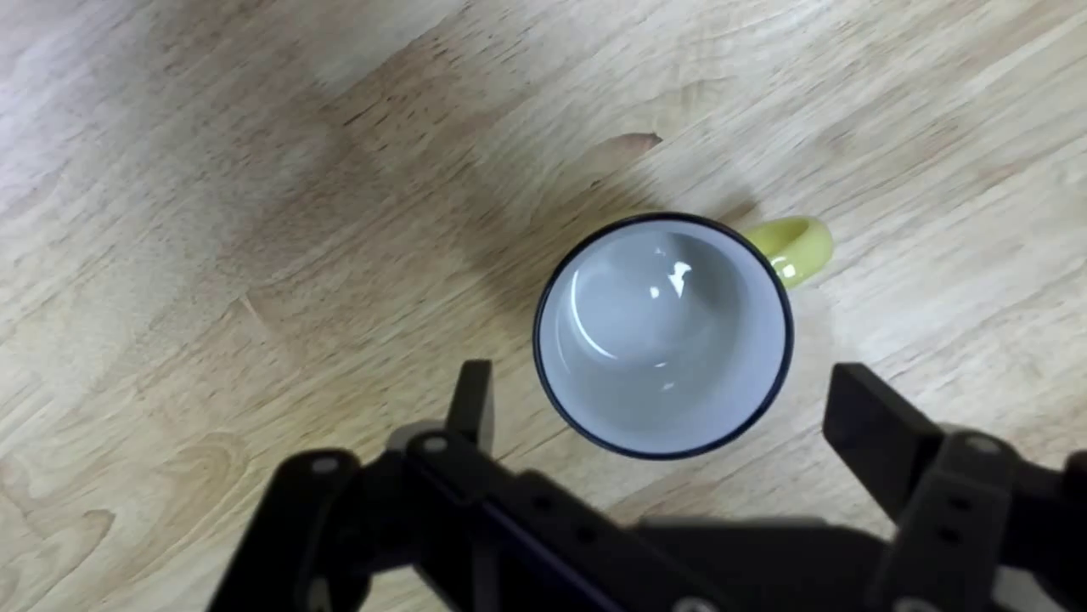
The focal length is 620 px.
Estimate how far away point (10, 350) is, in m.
0.342
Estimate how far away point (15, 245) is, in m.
0.328
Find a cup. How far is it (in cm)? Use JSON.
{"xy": [662, 330], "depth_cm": 30.6}
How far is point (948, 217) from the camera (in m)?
0.300
